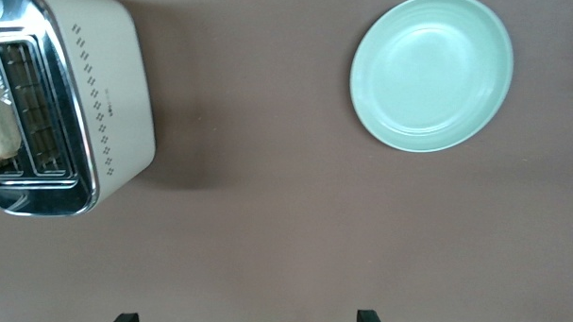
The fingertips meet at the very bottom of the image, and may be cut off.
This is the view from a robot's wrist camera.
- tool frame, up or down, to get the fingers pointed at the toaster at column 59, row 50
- Up
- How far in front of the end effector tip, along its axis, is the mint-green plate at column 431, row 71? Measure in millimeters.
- 334 millimeters
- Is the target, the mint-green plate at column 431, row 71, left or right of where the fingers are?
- Right
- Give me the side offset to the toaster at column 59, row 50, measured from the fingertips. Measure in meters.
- 0.199 meters to the left
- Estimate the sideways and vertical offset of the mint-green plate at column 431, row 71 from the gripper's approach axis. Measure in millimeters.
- 219 millimeters to the right, 179 millimeters up
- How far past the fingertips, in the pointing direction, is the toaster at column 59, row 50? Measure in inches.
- 8.1 inches
